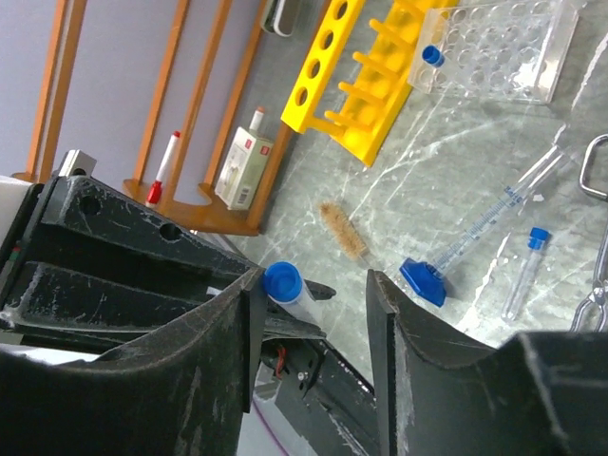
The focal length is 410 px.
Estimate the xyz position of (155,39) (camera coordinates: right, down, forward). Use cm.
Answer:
(-21.5, -27.5, 61.2)

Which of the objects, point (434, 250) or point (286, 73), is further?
point (286, 73)

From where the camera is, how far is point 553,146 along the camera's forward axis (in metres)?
0.330

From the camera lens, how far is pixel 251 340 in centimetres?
13.2

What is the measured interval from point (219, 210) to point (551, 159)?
0.464m

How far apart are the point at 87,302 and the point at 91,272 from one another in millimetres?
18

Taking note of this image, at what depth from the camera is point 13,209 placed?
0.164 metres

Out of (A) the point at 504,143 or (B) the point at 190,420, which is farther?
(A) the point at 504,143

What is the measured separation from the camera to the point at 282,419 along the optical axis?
560mm

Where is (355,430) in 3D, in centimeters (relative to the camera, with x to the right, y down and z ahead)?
(5.9, 22.7, 45.8)

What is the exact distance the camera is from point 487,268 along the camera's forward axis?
365mm

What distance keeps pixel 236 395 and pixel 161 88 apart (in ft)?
1.851

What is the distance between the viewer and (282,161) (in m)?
0.623

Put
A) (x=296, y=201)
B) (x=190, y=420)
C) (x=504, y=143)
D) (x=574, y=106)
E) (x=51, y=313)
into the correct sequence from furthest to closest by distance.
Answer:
(x=296, y=201), (x=504, y=143), (x=574, y=106), (x=51, y=313), (x=190, y=420)

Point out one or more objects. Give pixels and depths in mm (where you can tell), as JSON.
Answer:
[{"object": "clear well plate", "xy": [493, 43]}, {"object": "small blue-capped tube", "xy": [526, 263], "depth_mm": 338}, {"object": "yellow tube rack", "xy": [351, 85], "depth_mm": 423}, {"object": "brown brush", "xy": [343, 229], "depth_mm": 490}, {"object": "blue-ended syringe", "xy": [455, 252], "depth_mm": 391}]

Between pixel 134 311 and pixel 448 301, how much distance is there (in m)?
0.307

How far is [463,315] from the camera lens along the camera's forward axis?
0.380 metres

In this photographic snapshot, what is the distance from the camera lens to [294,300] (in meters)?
0.151
